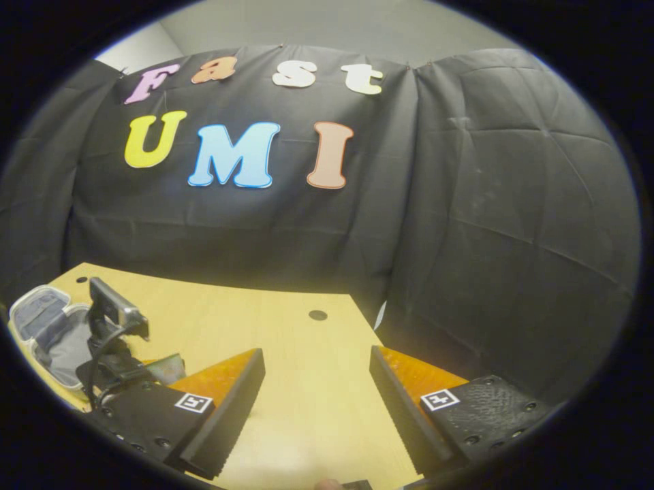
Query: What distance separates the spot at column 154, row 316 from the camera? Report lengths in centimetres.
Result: 38.3 cm
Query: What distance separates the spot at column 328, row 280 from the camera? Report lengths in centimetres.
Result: 86.6 cm
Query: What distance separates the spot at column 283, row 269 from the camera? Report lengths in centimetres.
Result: 81.5 cm
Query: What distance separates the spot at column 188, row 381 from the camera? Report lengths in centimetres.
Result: 7.9 cm
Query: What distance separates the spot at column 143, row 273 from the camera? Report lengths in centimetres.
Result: 67.5 cm
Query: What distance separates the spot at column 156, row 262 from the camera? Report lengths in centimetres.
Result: 68.5 cm
